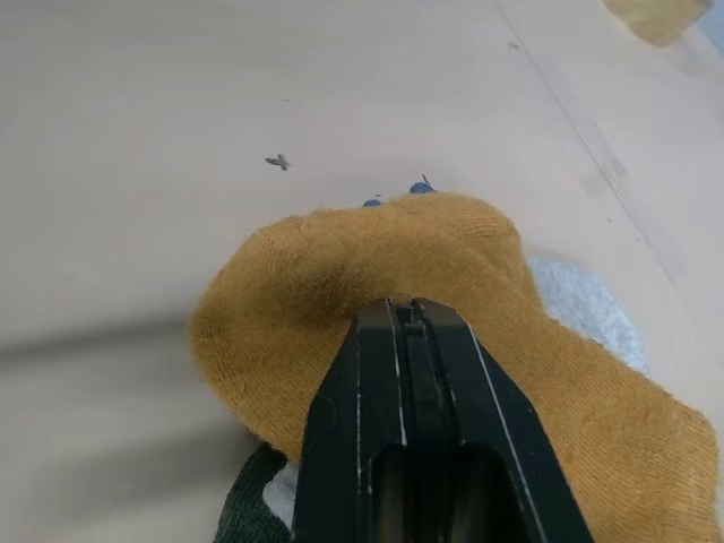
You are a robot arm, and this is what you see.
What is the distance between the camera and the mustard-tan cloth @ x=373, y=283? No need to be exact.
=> approximately 10 centimeters
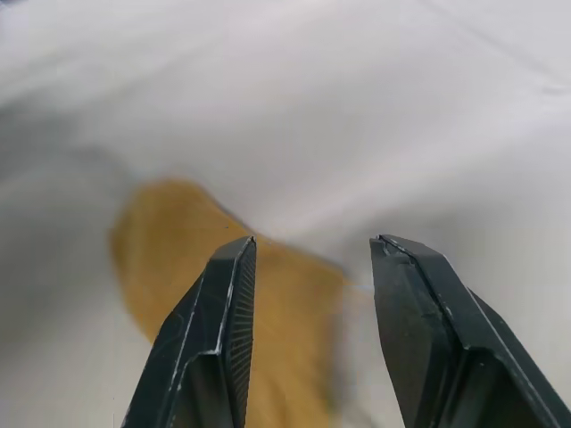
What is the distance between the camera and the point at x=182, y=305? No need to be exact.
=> approximately 7 centimeters
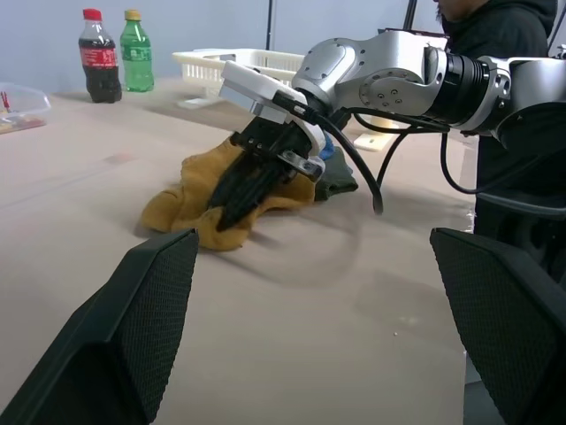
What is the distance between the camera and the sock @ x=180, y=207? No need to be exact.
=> approximately 31 centimeters
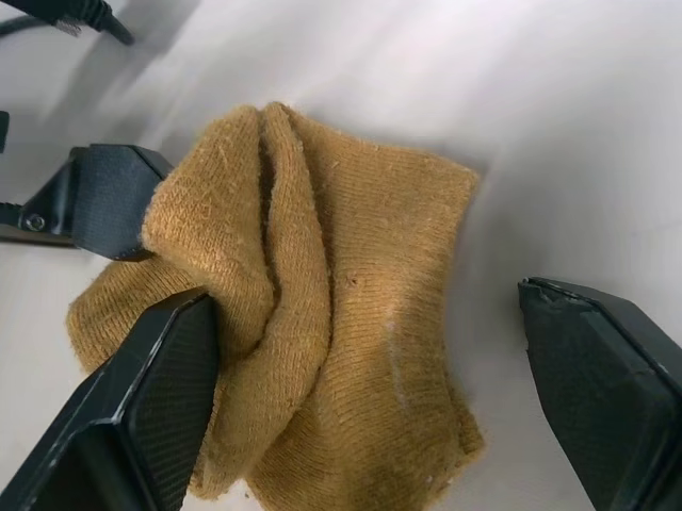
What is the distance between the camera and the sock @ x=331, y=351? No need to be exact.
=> approximately 9 centimeters
